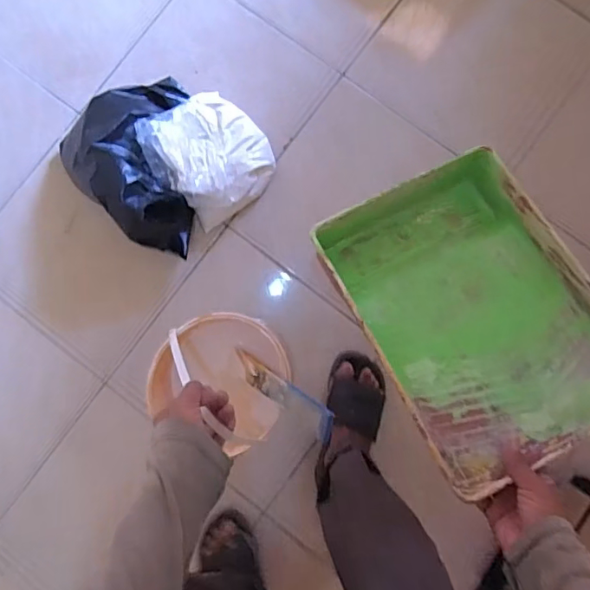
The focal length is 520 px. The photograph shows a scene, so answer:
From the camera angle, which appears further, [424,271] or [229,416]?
[424,271]

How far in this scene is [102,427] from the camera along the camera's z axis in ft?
3.514

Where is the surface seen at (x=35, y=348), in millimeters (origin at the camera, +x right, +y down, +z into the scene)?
(-545, 104, 1080)

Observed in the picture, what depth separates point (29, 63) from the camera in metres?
1.071

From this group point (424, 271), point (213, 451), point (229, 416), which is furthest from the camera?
point (424, 271)

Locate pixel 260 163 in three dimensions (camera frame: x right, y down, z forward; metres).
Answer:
(-0.072, -0.269, 1.013)

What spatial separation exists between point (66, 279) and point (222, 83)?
52.9 cm

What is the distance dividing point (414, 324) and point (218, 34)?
79.0 centimetres

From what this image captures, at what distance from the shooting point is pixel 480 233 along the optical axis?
73.4 centimetres

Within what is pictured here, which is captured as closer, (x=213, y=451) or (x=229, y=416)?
(x=213, y=451)

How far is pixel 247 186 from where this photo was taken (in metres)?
1.014

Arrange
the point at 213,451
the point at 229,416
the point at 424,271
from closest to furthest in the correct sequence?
the point at 213,451, the point at 229,416, the point at 424,271

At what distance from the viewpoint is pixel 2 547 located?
3.491 feet

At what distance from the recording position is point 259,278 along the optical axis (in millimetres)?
1108

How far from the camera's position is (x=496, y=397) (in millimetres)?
642

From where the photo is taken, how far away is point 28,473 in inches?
42.34

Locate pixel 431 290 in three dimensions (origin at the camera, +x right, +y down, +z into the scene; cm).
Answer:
(17.7, -1.2, 69.9)

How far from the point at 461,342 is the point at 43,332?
0.840 metres

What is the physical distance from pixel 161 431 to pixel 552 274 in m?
0.525

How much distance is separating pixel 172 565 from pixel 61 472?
2.561ft

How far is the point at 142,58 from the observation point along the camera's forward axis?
1071mm

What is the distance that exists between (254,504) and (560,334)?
687 mm
